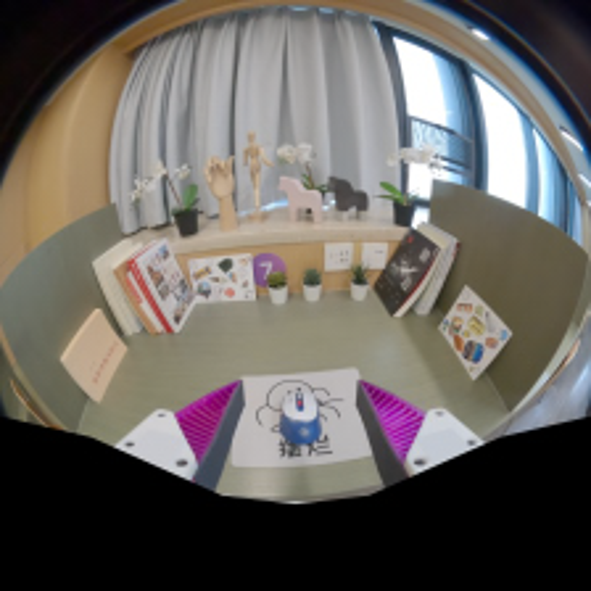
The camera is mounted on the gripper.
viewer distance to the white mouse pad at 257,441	34 cm
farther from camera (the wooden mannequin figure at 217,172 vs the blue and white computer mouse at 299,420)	the wooden mannequin figure
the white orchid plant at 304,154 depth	69 cm
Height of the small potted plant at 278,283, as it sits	9 cm
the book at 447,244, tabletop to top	24 cm
